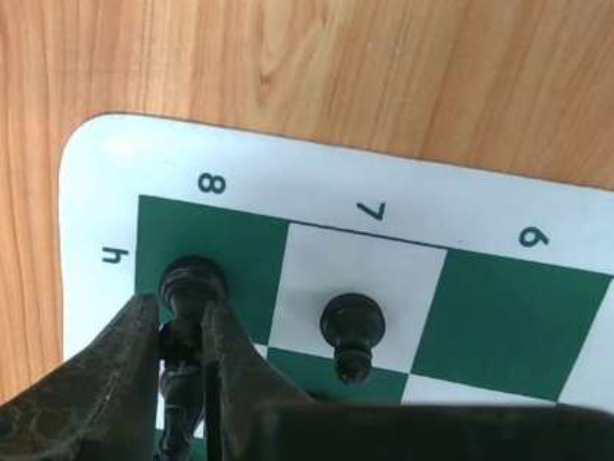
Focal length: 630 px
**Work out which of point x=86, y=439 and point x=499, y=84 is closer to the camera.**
Point x=86, y=439.

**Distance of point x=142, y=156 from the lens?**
About 147 millimetres.

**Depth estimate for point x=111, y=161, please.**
About 148 millimetres.

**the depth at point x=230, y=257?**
About 157 millimetres.

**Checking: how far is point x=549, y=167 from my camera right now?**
About 146 millimetres.

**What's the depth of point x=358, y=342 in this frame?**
About 156 millimetres.

